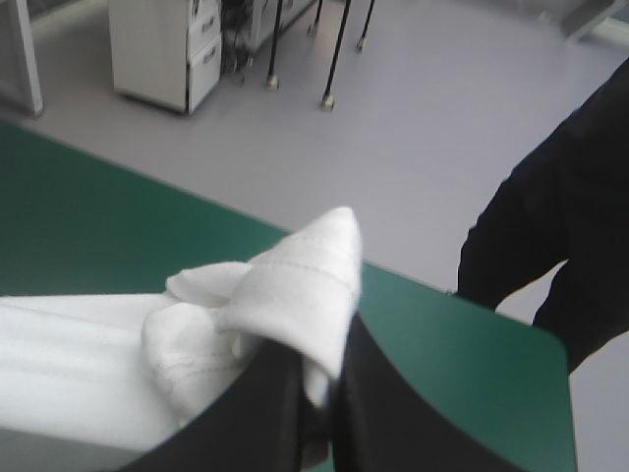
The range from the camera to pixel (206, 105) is 249 centimeters.
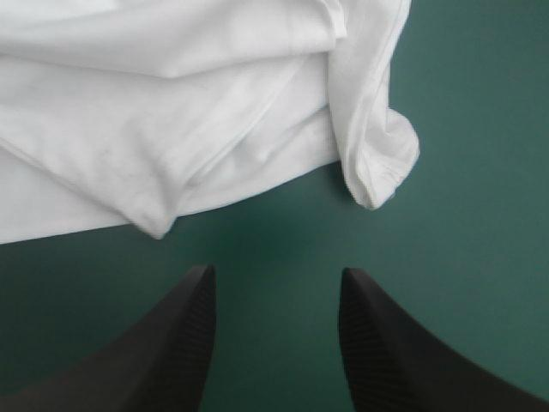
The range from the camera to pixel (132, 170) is 21 centimeters.
